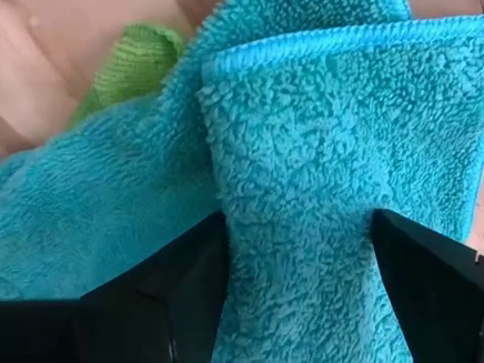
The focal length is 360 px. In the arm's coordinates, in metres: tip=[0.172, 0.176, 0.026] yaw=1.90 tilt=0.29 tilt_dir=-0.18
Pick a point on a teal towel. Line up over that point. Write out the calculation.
Teal towel: at (333, 174)
Spot straight below the gripper: (308, 223)
Gap right in the image ≈ 0.006 m
Gap up in the image ≈ 0.017 m
Image right, in the arm's axes = (cos(yaw), sin(yaw)) = (cos(1.90), sin(1.90)) = (-0.323, 0.946)
Image up, in the arm's axes = (-sin(yaw), cos(yaw)) = (-0.946, -0.323)
Move = gap right × image right + gap up × image up = 0.006 × (-0.323, 0.946) + 0.017 × (-0.946, -0.323) = (-0.018, 0.000) m
Goal = tip + move = (0.172, 0.176) + (-0.018, 0.000) = (0.154, 0.176) m
Distance to move = √((-0.018)² + 0.000²) = 0.018 m
Lined up before the move (within 0.02 m)? 0.018 < 0.02, so yes
